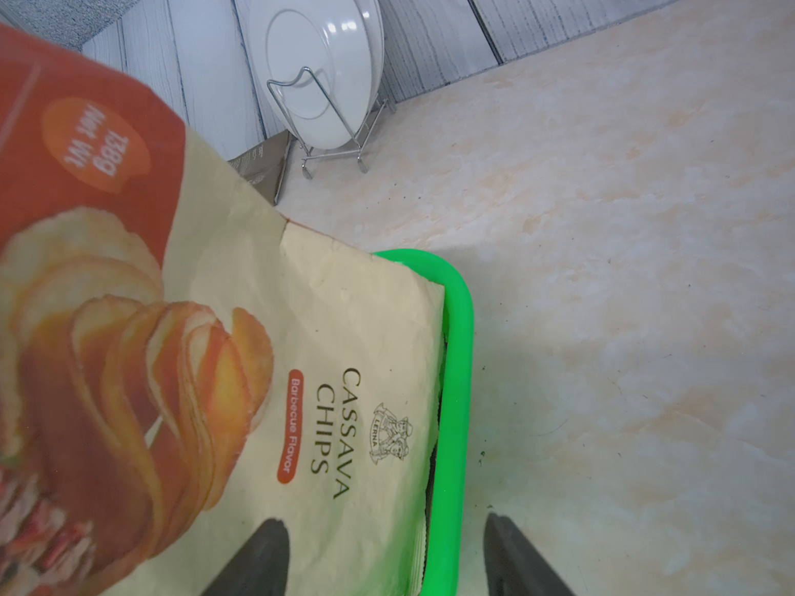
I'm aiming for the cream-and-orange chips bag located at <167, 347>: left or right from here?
Left, no doubt.
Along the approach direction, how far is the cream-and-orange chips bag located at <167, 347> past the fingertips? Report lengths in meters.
About 0.043 m along the axis.
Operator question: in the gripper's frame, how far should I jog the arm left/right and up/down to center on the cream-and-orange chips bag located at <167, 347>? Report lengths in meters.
It's 0.078 m to the left and 0.028 m up.
